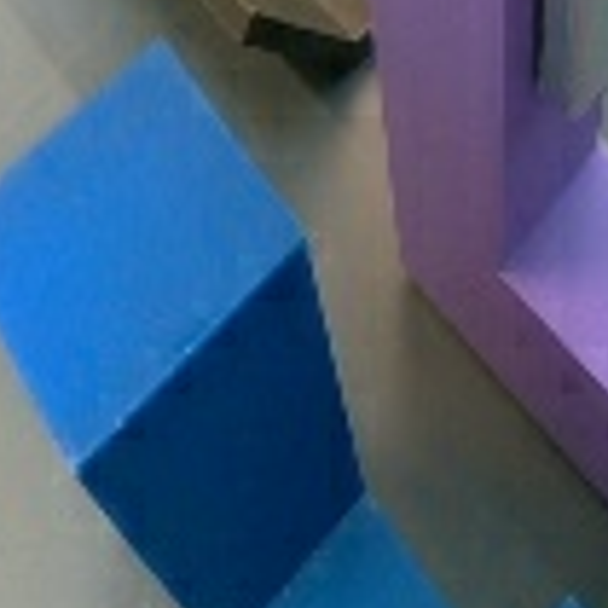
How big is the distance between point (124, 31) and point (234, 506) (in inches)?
5.98

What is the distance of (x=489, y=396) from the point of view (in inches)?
7.79

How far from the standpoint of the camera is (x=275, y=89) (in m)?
0.24

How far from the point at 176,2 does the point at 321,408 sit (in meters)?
0.15

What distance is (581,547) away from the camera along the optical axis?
0.601 ft

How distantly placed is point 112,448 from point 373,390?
11.0 centimetres

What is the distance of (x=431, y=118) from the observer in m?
0.16

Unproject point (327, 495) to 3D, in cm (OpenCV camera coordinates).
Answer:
(0.4, 2.2, 14.6)

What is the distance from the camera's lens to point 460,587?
185 mm

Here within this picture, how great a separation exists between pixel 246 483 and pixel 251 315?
27mm

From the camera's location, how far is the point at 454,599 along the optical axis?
7.28 inches

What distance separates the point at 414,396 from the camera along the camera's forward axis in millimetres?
201

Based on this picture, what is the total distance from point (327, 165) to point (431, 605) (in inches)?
3.92

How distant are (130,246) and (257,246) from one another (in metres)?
0.01

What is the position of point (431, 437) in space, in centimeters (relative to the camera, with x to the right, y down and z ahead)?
(2.8, 2.1, 19.7)

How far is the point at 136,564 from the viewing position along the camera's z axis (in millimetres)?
200

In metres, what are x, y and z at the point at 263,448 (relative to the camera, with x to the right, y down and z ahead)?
(-0.005, 0.014, 0.123)

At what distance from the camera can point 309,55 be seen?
0.22m
